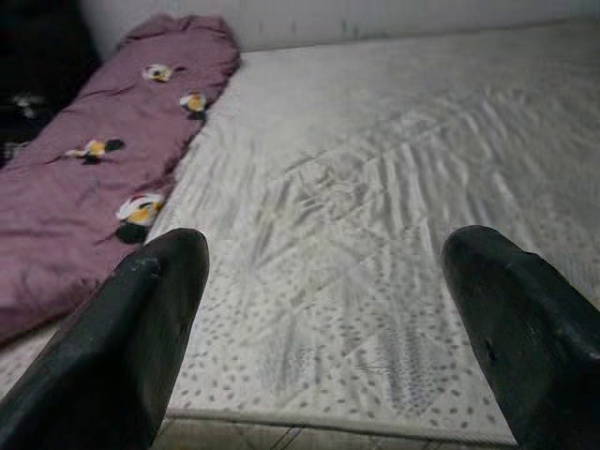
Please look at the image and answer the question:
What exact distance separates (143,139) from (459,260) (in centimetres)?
97.7

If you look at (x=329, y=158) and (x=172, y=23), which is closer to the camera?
(x=329, y=158)

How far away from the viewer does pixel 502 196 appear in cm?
65.2

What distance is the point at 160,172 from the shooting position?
0.807 meters

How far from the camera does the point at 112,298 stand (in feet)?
0.213

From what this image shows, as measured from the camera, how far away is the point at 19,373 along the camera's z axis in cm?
50.5

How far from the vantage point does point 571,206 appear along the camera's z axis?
61.3 cm

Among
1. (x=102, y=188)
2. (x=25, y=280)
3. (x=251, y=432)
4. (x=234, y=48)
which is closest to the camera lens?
(x=251, y=432)

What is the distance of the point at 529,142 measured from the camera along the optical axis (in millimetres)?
767

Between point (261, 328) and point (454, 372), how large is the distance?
241 mm

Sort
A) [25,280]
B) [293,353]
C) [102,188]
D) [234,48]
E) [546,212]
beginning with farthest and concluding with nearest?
[234,48]
[102,188]
[546,212]
[25,280]
[293,353]

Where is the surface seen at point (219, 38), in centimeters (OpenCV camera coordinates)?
(-28.2, -65.2, 133.7)

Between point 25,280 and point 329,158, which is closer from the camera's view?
point 25,280

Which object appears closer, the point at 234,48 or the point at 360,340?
the point at 360,340

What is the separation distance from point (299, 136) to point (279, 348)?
0.554 m

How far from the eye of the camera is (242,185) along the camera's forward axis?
77.4 centimetres

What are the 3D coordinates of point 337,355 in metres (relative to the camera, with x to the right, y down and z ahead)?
(0.045, 0.159, 0.465)

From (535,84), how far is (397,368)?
878 millimetres

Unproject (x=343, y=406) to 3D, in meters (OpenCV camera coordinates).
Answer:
(0.048, 0.200, 0.419)

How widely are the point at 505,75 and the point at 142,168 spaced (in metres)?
0.959

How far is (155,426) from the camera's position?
0.242ft

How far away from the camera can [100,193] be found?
77.8 centimetres

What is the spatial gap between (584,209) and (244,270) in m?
0.549
